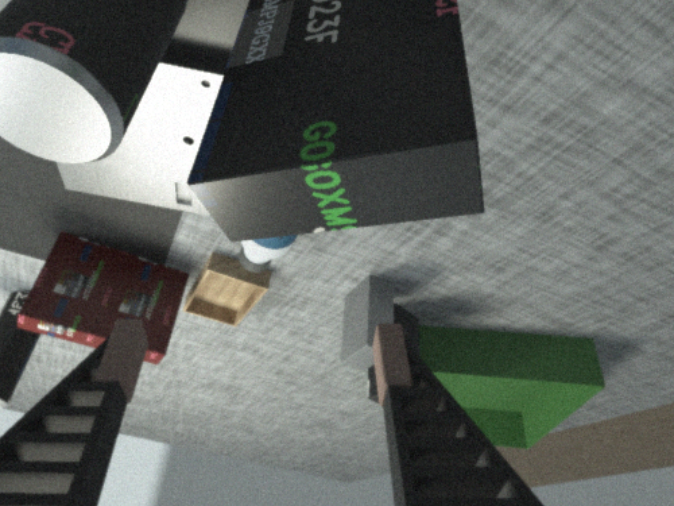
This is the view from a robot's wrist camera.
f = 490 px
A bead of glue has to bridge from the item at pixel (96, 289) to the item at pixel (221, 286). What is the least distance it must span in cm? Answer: Roughly 0.9 cm
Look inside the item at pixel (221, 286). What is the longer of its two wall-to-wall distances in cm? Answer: Roughly 10.3 cm
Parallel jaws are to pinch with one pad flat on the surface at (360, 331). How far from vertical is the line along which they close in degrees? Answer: Roughly 90 degrees
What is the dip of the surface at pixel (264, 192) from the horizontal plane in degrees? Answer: Roughly 0 degrees
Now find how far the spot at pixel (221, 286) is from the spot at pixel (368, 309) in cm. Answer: Roughly 17.3 cm
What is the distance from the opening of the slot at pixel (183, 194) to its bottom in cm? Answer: Roughly 0.5 cm
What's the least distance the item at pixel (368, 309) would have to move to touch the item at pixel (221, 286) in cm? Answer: Roughly 8.9 cm
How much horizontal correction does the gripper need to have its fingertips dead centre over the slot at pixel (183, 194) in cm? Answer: Roughly 22.0 cm
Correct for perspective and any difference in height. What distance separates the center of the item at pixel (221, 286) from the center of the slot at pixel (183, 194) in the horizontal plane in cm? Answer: Roughly 16.9 cm
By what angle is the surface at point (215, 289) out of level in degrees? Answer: Roughly 0 degrees
